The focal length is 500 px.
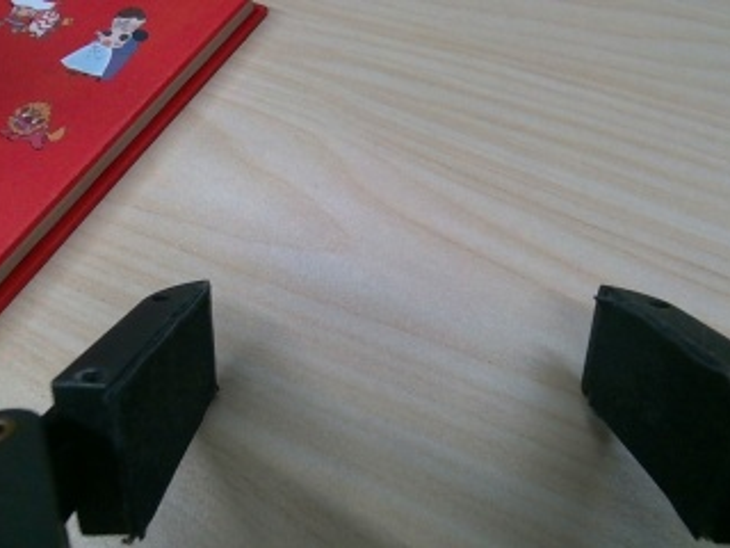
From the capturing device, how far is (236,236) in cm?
12.0

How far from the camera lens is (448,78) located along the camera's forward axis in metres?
0.149

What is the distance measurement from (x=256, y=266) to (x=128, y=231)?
3.4 centimetres

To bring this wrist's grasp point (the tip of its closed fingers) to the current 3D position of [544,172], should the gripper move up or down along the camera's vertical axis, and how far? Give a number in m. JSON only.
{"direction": "up", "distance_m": 0.033}

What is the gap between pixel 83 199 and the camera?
121mm

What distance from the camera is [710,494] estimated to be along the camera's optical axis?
0.212 feet

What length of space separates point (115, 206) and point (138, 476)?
0.271 ft

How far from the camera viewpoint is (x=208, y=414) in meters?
0.098

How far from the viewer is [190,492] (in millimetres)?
91

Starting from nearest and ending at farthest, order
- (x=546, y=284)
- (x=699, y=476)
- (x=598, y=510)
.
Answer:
(x=699, y=476) < (x=598, y=510) < (x=546, y=284)

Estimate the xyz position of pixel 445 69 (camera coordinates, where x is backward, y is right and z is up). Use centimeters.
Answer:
(-15.1, 2.5, 6.2)

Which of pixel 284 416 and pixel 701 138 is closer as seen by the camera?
pixel 284 416

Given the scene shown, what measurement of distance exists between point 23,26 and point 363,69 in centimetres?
10.0

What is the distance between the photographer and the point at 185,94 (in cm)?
14.1

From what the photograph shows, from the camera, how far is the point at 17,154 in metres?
0.117

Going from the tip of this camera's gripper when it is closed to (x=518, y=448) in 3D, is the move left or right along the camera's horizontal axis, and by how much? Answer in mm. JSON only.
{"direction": "right", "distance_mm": 24}

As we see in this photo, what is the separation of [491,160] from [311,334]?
0.068 metres

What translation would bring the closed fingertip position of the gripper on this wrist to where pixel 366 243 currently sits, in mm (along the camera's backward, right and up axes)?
(-7, -5, 14)

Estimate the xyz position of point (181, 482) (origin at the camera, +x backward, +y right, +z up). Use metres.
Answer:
(-0.092, -0.035, -0.039)

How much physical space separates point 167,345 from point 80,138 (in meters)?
0.080

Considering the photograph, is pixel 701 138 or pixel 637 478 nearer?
pixel 637 478

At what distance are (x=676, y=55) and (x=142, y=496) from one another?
0.606 feet

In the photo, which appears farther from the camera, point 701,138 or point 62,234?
point 701,138

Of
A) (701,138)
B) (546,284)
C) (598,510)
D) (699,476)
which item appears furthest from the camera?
(701,138)

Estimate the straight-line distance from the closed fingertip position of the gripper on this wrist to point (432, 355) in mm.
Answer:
15

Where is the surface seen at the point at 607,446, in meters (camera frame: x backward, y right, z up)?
(-0.097, 0.047, -0.034)

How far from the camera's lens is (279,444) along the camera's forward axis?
0.096 metres
